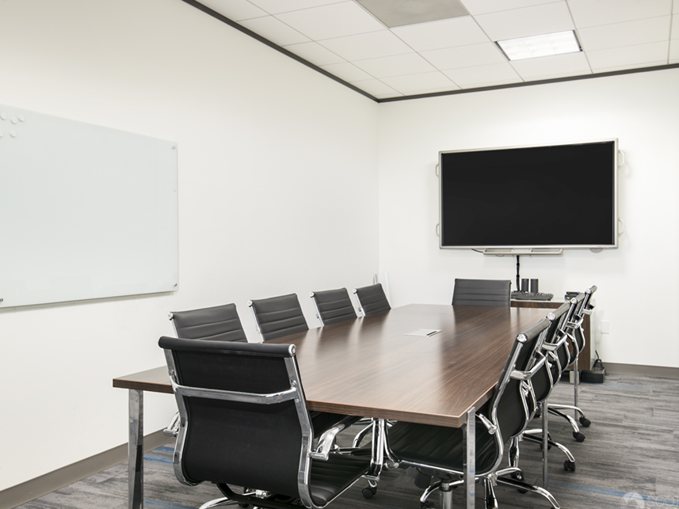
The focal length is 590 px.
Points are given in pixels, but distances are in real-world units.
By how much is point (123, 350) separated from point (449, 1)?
3.15m

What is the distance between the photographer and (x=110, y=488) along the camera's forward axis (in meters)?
3.18

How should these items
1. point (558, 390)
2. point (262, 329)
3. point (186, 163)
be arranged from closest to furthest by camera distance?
point (262, 329), point (186, 163), point (558, 390)

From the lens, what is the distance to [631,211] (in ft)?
18.8

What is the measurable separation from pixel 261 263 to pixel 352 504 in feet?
7.60

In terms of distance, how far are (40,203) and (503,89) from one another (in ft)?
15.9

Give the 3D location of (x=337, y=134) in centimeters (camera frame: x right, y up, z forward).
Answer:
(-2, 123, 604)

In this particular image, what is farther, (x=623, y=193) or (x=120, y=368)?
(x=623, y=193)

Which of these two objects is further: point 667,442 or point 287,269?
point 287,269

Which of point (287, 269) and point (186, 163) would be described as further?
point (287, 269)

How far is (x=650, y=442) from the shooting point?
375 cm

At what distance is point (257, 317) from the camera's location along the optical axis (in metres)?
3.38

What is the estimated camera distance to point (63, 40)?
3221 millimetres

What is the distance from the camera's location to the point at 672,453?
11.7ft

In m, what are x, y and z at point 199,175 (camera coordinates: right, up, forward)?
(-0.98, 0.55, 4.15)

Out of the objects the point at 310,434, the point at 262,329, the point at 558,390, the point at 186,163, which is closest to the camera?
the point at 310,434

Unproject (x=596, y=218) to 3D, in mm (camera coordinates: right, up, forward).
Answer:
(2522, 349, 5734)

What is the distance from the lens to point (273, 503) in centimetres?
207

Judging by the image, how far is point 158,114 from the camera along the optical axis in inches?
151

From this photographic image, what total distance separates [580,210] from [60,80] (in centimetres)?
469

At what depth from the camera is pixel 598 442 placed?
12.4 feet

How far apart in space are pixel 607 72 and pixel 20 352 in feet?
18.3

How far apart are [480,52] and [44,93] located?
3592 mm
